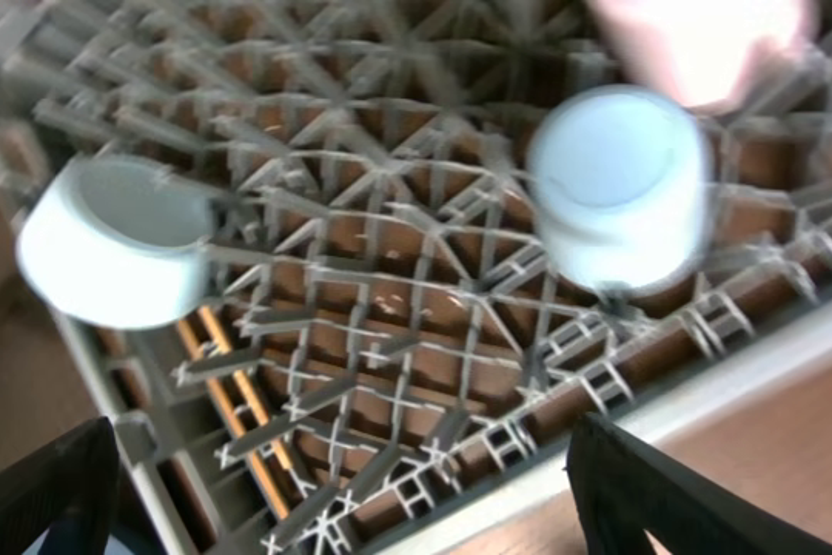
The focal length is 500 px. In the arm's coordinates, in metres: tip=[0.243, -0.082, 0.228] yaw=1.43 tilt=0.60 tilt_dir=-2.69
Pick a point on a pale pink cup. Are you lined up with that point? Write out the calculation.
Pale pink cup: pixel (698, 47)
Where the gripper would land, going straight down: (481, 354)
Offset right in the picture ≈ 0.099 m
Offset up in the picture ≈ 0.137 m
Picture right, in the arm's axes = (cos(yaw), sin(yaw)) = (cos(1.43), sin(1.43)) = (0.140, 0.990)
Picture up, in the arm's axes = (-sin(yaw), cos(yaw)) = (-0.990, 0.140)
Move = offset right · picture right + offset up · picture up = 0.099 · (0.140, 0.990) + 0.137 · (-0.990, 0.140) = (-0.122, 0.117) m
Target = tip + move = (0.243, -0.082) + (-0.122, 0.117) = (0.121, 0.035) m
Distance to move = √((-0.122)² + 0.117²) = 0.169 m
Lined up (within 0.02 m)? 0.169 ≥ 0.02, so no
